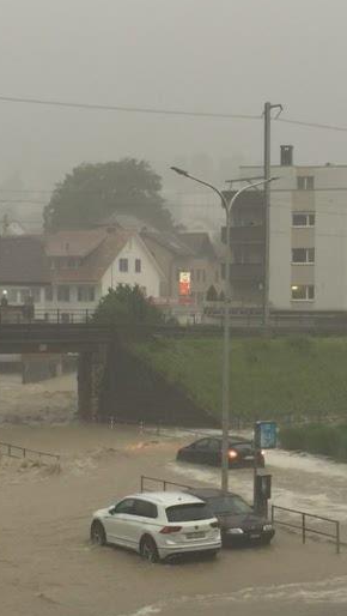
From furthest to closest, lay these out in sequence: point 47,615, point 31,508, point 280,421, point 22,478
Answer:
point 280,421, point 22,478, point 31,508, point 47,615

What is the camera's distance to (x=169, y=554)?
27766 millimetres

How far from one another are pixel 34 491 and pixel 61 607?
16.2m

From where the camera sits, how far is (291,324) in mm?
74764

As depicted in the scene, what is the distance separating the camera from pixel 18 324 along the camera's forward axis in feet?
203

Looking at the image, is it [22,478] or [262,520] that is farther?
[22,478]

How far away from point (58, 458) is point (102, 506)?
11923 mm

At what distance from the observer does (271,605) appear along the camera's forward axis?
79.2ft

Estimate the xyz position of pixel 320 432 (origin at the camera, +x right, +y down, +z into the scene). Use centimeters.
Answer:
(603, 512, 4848)

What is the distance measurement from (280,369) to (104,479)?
76.8ft

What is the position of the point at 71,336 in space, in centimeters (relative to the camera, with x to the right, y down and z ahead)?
(-544, 151, 6214)

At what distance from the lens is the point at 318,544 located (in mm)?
30760

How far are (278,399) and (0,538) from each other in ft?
101

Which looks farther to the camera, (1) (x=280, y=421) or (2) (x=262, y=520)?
(1) (x=280, y=421)

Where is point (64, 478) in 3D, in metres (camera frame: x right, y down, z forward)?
(-4.05, 6.32, 43.01)

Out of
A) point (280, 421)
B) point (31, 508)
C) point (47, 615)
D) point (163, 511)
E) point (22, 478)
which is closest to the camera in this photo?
point (47, 615)

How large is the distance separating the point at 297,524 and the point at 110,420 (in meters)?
29.3

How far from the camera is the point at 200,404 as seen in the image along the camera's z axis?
58689 mm

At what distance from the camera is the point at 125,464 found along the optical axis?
4640 centimetres

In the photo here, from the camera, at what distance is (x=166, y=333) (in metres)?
65.3

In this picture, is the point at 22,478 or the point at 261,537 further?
the point at 22,478

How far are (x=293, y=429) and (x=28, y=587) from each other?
25.7 metres

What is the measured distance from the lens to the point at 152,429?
58.4m
